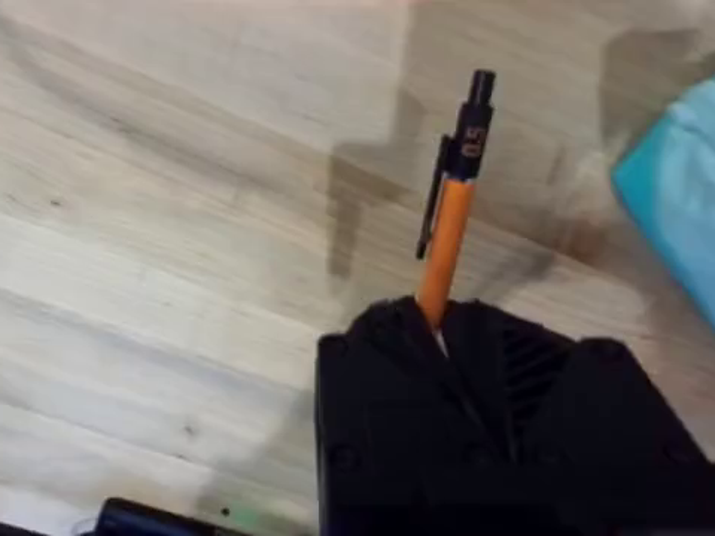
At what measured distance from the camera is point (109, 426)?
1.085 feet

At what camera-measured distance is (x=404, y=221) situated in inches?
10.21

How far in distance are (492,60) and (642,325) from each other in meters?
0.163

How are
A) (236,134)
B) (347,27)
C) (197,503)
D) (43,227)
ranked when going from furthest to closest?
(197,503) → (43,227) → (236,134) → (347,27)

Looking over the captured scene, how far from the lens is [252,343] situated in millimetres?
297

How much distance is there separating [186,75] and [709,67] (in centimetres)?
20.8

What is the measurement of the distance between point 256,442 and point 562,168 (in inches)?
9.29

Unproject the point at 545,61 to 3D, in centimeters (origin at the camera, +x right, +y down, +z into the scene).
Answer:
(7.4, -8.2, 22.3)

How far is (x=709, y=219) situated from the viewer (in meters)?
0.210

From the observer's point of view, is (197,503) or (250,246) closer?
(250,246)

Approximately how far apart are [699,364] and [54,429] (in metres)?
0.382

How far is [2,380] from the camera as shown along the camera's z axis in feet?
1.014

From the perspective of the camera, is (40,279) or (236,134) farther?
(40,279)

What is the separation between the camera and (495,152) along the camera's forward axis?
9.56 inches

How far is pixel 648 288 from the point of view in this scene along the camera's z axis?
0.282 meters

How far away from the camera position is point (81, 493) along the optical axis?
1.198 ft

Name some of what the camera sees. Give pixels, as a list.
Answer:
- orange pen [450, 224]

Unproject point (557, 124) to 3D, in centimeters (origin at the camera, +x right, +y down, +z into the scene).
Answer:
(8.4, -6.0, 23.7)
